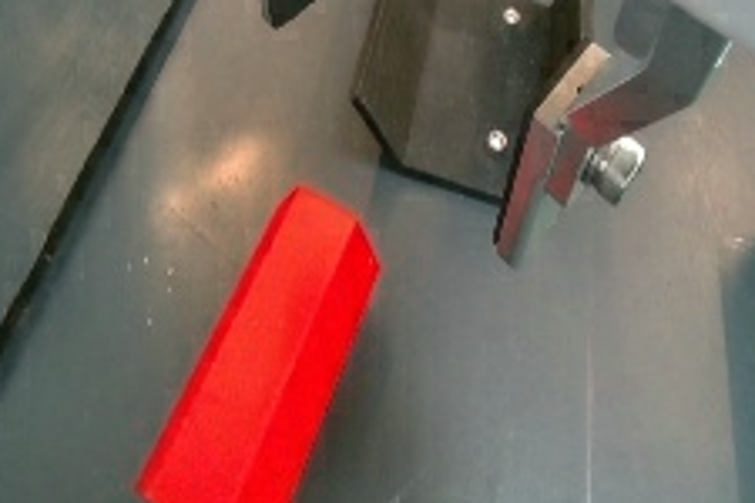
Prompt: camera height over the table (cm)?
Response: 22.0

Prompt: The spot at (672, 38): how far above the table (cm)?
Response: 16.1

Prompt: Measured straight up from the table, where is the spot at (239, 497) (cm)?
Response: 4.3

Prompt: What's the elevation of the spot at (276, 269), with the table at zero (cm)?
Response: 4.4

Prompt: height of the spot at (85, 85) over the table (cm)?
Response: 2.1

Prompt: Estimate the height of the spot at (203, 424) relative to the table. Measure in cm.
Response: 4.4

